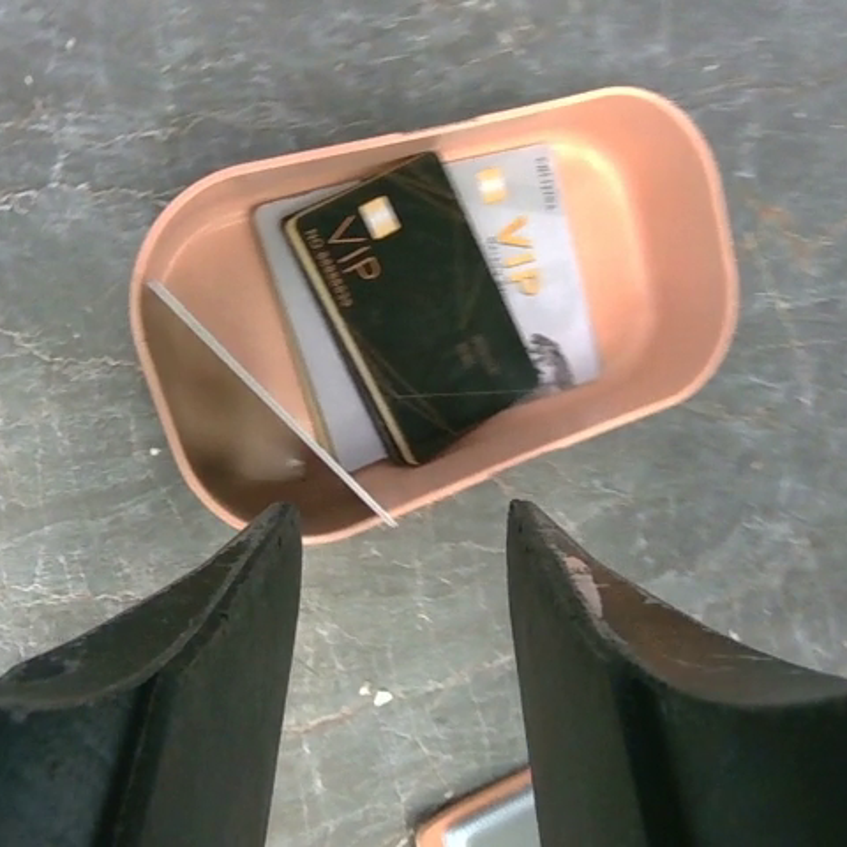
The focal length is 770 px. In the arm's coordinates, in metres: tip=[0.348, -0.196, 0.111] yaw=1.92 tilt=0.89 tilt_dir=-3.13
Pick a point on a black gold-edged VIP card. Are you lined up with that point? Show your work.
Black gold-edged VIP card: pixel (385, 247)
Going straight down, the gripper lands at: (286, 469)
Error right in the image ≈ 0.029 m
Error up in the image ≈ 0.068 m
Image right, in the arm's axes = (cos(yaw), sin(yaw)) = (cos(1.92), sin(1.92)) = (-0.342, 0.940)
Image up, in the arm's axes = (-sin(yaw), cos(yaw)) = (-0.940, -0.342)
Move = error right × image right + error up × image up = 0.029 × (-0.342, 0.940) + 0.068 × (-0.940, -0.342) = (-0.074, 0.004) m
Goal = tip + move = (0.348, -0.196) + (-0.074, 0.004) = (0.274, -0.192) m
Length of the move = √((-0.074)² + 0.004²) = 0.074 m
Lined up (within 0.02 m)? 0.074 ≥ 0.02, so no
